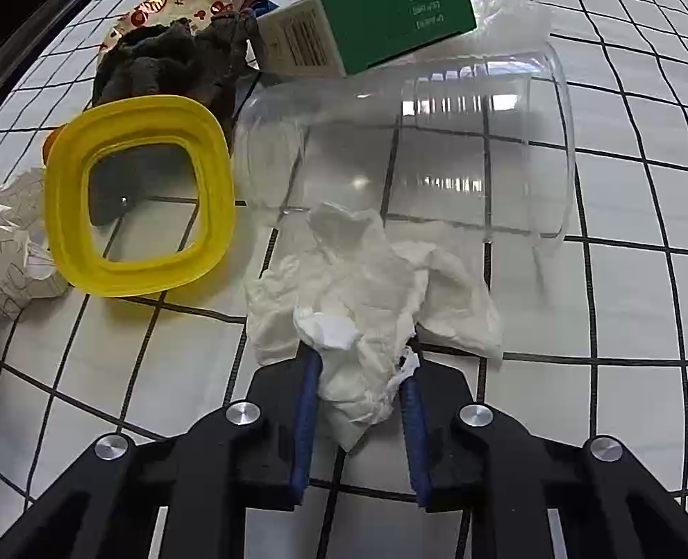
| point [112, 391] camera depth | 5.4 inches |
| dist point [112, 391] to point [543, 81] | 9.3 inches |
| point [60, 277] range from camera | 6.0 inches |
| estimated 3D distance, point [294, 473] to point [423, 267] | 2.8 inches |
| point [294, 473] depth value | 2.8 inches |
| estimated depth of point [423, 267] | 4.7 inches |
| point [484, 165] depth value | 6.3 inches |
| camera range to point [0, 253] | 5.1 inches |
